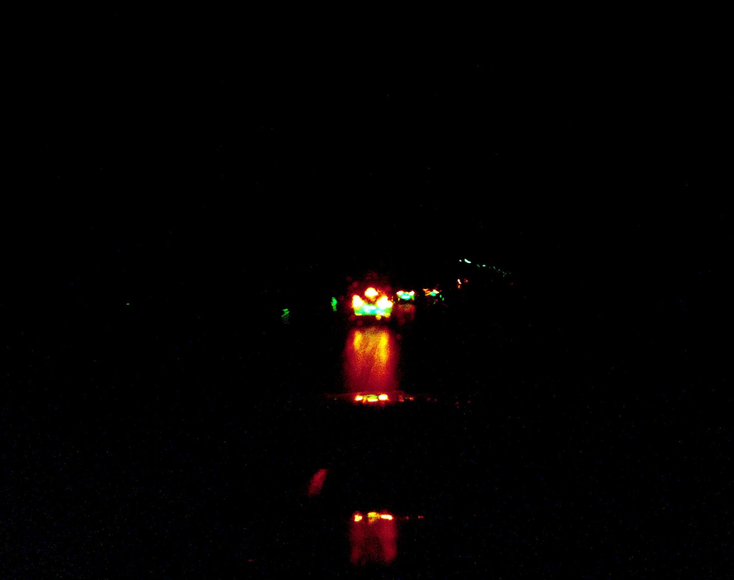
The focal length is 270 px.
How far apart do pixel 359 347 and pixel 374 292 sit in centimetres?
534

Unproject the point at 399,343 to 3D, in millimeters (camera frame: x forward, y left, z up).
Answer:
(7740, -774, -1520)

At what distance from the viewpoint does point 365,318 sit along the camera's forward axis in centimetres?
1190

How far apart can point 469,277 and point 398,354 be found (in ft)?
48.0

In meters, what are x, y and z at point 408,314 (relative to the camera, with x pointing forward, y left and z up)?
(15.78, -2.09, -1.47)

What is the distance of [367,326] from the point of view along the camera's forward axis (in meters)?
11.4

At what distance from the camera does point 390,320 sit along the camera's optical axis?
12.6m

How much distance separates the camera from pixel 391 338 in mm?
8525

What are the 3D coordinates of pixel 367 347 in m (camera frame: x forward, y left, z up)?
(7.21, 0.11, -1.52)

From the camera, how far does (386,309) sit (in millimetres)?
12095

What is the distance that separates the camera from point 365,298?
39.3 feet

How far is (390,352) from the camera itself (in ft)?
22.0

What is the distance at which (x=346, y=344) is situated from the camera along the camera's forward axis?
7.49 m

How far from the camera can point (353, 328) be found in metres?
11.6
